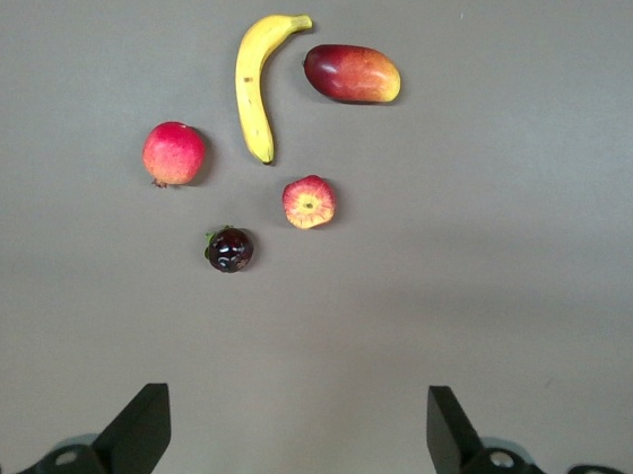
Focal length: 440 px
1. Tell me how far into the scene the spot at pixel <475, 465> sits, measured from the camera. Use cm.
Somewhere near 10.1 cm.
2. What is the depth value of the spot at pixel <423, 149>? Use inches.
23.2 in or so.
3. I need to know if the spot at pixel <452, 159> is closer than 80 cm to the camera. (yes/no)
Yes
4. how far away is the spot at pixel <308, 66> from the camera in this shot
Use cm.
About 54.0 cm from the camera.
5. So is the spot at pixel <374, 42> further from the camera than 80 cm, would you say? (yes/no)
No
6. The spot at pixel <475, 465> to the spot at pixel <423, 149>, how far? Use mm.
The distance is about 528 mm.
